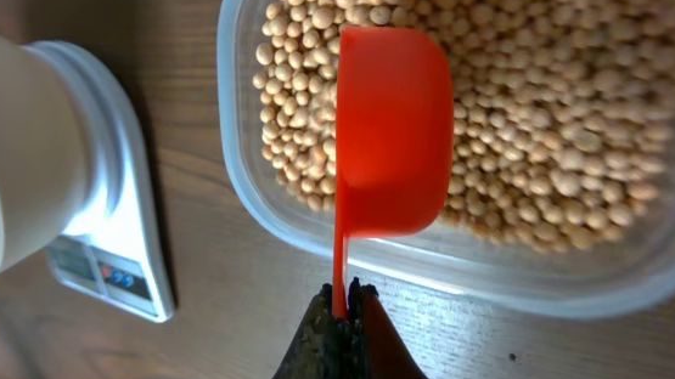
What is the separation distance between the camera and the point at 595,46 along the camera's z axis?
0.116m

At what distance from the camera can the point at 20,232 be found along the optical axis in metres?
0.221

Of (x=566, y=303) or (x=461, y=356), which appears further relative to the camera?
(x=461, y=356)

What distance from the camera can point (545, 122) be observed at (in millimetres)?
127

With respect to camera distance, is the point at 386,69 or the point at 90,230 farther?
the point at 90,230

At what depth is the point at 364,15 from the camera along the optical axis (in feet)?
0.458

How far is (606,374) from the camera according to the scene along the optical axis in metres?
0.189

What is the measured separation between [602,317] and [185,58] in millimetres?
271

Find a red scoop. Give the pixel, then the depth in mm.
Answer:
(392,135), 89 mm

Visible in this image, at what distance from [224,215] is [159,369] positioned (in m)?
0.202

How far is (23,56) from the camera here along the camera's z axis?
0.234 m

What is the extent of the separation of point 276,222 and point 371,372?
10.2 centimetres

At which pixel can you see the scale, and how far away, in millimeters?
(107,250), 316 millimeters

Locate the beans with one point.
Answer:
(556,123)

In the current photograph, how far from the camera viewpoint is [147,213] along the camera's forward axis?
0.951ft

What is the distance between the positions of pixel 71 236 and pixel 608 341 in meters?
0.387

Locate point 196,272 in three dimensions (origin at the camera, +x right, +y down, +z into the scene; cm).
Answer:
(-11.0, 6.5, 30.6)

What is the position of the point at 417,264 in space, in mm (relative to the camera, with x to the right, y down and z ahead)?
(29, 27, 144)

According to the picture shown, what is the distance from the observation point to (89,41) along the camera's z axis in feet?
0.940

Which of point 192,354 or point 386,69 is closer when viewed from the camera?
point 386,69
